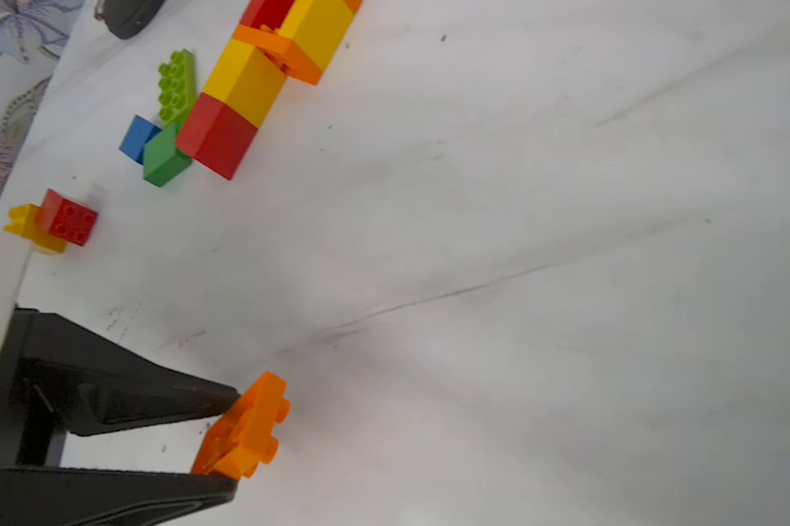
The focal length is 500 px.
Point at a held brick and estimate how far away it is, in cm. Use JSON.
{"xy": [244, 429], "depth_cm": 17.4}
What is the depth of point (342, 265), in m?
0.27
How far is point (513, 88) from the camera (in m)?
0.23
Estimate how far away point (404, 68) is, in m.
0.28
